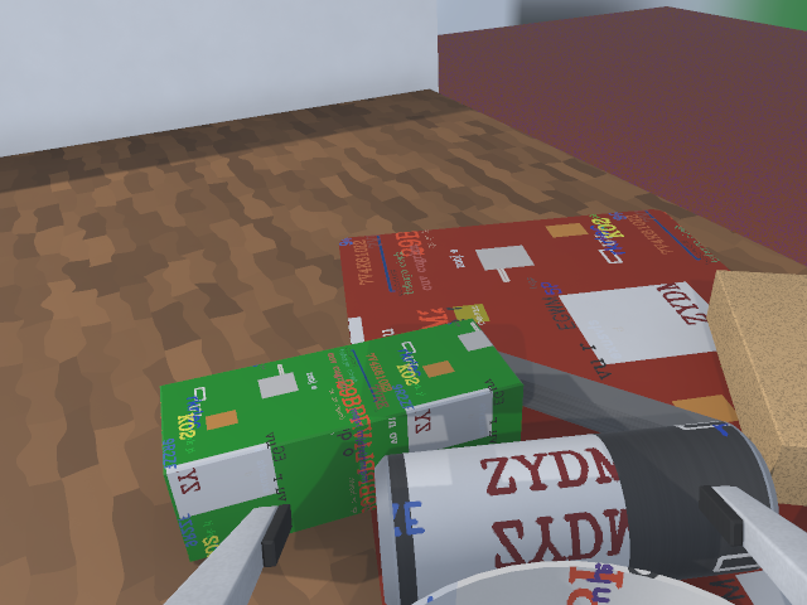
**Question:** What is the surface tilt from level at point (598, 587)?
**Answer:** 72°.

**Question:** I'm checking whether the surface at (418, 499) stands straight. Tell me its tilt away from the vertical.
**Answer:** 69°.

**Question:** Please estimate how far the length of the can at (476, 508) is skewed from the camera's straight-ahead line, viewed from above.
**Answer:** 87°.

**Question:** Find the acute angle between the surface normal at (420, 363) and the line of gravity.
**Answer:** 0°.

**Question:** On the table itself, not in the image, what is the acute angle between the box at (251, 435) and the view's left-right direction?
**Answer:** 18°.

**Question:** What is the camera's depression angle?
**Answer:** 31°.

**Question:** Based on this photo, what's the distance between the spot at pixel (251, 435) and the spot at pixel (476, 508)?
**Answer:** 3.5 inches.

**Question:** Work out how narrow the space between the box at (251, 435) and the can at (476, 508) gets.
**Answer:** 0.4 inches.

